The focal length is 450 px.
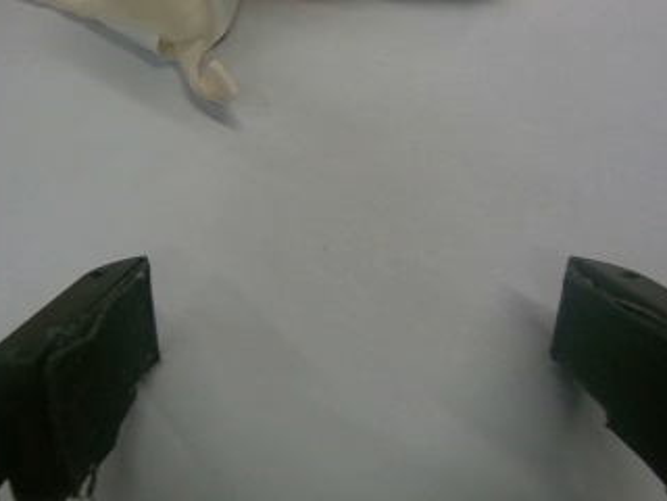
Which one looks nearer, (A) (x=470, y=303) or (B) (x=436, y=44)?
(A) (x=470, y=303)

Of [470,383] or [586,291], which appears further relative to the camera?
[470,383]

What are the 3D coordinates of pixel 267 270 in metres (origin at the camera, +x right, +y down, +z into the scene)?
(-0.018, 0.005, 0.120)

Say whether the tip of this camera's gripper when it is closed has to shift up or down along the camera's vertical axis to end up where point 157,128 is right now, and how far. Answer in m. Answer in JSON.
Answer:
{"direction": "up", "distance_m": 0.045}

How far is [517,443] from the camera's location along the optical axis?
0.104 metres

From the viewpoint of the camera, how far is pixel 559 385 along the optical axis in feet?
0.359

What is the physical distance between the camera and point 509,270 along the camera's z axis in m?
0.122

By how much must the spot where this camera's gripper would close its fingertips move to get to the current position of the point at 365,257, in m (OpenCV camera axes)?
(0.005, -0.004, 0.010)

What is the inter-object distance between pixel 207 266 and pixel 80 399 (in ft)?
0.200

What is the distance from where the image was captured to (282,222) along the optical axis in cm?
12.6

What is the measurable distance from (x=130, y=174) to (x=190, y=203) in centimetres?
2.2

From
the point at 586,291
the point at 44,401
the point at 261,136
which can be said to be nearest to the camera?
the point at 44,401

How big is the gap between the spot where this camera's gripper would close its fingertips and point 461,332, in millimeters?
31

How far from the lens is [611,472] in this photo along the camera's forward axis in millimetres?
95

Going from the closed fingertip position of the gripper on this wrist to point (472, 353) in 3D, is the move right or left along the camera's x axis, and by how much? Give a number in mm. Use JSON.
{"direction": "right", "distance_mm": 30}

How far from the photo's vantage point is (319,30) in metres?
0.156

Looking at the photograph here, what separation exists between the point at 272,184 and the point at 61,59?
91mm

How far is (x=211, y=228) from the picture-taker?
0.125 meters

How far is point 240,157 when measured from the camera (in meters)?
0.135

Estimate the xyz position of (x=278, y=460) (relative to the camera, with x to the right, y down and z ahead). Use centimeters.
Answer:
(-1.2, 4.7, 10.0)

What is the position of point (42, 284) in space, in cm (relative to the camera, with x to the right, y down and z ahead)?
(-7.8, 0.9, 11.7)

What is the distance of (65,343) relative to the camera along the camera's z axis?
6.0cm

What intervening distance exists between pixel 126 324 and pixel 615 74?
0.534 feet

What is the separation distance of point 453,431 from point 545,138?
9.0 cm

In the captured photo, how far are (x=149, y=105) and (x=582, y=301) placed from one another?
0.132 metres

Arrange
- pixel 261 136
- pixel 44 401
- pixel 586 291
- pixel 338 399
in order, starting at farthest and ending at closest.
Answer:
pixel 261 136 > pixel 338 399 > pixel 586 291 > pixel 44 401
